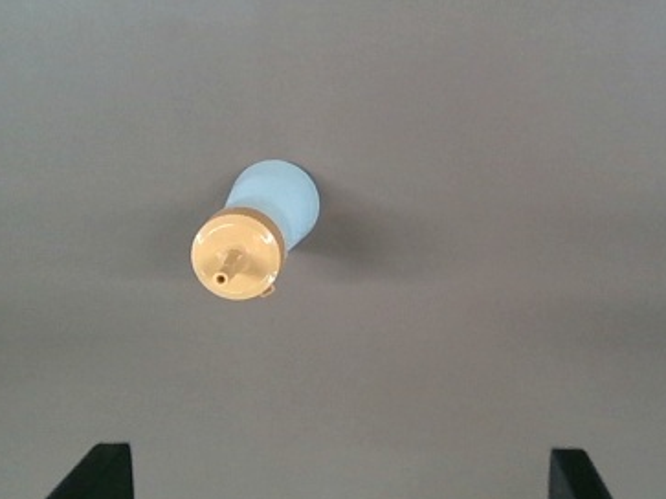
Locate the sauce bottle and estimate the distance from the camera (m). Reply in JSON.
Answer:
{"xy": [254, 243], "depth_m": 0.419}

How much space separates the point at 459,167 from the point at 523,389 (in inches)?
7.76

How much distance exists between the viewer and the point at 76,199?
59.4 cm

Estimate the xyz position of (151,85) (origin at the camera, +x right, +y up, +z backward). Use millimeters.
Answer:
(-141, 129, -560)

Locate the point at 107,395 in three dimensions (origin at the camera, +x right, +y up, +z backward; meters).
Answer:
(-0.194, -0.125, -0.640)

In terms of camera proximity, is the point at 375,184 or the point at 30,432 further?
the point at 30,432

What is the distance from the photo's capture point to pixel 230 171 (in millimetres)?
572

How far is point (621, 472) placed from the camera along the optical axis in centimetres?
60.4

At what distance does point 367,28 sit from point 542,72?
0.136 m

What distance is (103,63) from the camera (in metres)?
0.560

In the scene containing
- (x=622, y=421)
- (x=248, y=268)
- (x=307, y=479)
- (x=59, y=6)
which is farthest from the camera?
(x=307, y=479)

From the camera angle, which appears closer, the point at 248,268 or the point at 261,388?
the point at 248,268

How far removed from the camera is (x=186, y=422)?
25.14 inches

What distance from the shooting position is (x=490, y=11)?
0.514m

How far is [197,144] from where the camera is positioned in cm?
56.9

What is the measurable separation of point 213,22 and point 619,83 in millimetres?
313

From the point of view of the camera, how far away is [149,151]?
575 millimetres

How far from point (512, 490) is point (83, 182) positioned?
17.59 inches
